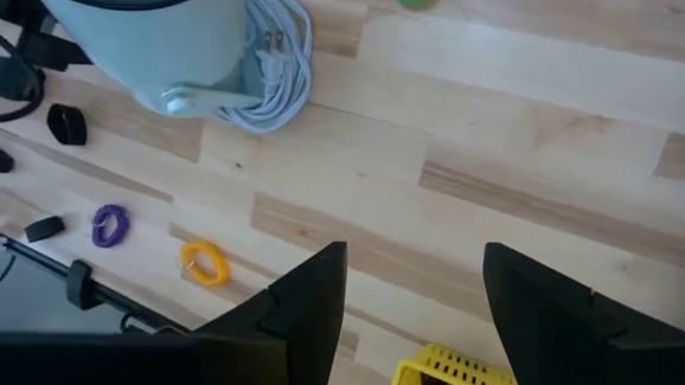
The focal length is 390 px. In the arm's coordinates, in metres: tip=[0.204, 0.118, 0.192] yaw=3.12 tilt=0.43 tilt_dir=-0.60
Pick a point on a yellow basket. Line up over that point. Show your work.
Yellow basket: at (486, 380)
Going straight down, the gripper lands at: (487, 182)
Gap right in the image ≈ 0.008 m
Gap up in the image ≈ -0.146 m
Image right, in the arm's axes = (cos(yaw), sin(yaw)) = (cos(3.12), sin(3.12)) = (-1.000, 0.022)
Image up, in the arm's axes = (-sin(yaw), cos(yaw)) = (-0.022, -1.000)
Move = gap right * image right + gap up * image up = 0.008 * (-1.000, 0.022) + (-0.146) * (-0.022, -1.000) = (-0.005, 0.146) m
Goal = tip + move = (0.204, 0.118) + (-0.005, 0.146) = (0.199, 0.264) m
Distance to move = sqrt((-0.005)^2 + 0.146^2) = 0.146 m
Lined up to begin with (within 0.02 m)? 0.146 >= 0.02, so no
